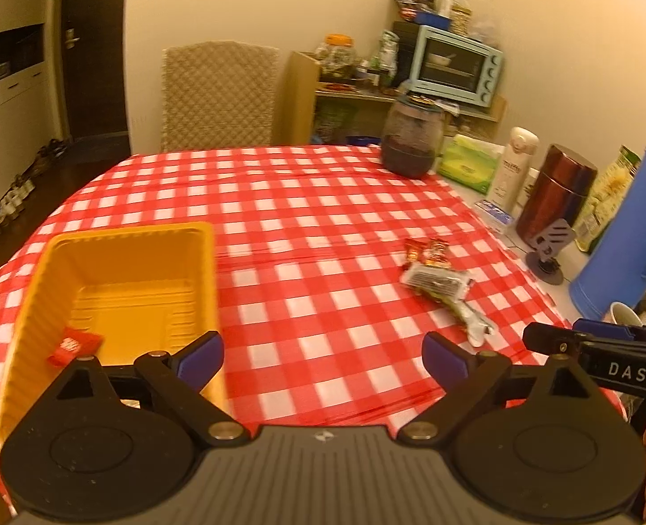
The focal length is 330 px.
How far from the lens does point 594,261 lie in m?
0.416

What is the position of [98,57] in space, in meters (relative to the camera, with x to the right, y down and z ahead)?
(-1.994, -1.792, 1.999)

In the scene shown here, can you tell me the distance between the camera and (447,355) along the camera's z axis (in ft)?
0.361

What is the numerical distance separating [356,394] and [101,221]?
1.474ft

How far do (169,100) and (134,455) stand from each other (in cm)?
126.3

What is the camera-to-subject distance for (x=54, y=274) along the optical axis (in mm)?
289

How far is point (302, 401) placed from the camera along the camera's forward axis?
0.290 meters

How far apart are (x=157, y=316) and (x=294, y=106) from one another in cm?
114.3

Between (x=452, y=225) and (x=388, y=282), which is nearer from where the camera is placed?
(x=388, y=282)

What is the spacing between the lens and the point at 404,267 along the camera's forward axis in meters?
0.453

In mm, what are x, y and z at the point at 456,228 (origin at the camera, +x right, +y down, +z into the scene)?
(235, -60, 550)

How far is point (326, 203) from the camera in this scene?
0.555 metres

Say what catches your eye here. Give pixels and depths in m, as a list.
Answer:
- yellow tray (43, 285): 0.263 m
- small red snack packet (75, 345): 0.255 m
- chair (219, 95): 1.081 m

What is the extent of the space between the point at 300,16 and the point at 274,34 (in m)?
0.140

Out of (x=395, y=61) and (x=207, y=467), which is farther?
(x=395, y=61)

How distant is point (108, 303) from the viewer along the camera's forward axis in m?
0.331

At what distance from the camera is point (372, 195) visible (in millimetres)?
596

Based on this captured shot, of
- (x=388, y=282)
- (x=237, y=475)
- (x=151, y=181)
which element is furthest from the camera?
(x=151, y=181)
